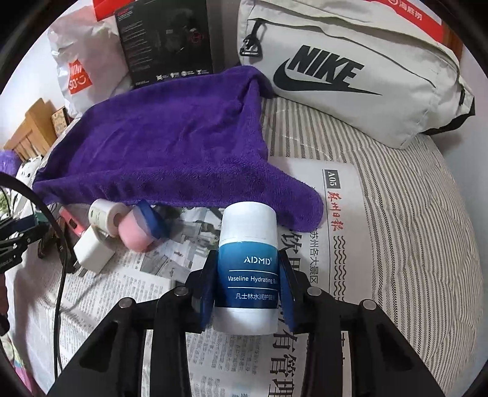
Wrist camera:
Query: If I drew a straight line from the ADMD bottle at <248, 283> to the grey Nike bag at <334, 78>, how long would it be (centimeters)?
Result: About 23.7 centimeters apart.
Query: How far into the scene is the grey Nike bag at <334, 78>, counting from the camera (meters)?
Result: Roughly 0.171 meters.
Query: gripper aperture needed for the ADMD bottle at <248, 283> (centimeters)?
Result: That'd be about 3.1 centimeters.
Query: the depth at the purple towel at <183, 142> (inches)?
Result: Close to 7.4 inches.
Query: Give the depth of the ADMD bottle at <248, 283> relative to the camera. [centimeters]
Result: The depth is 8.3 centimeters.
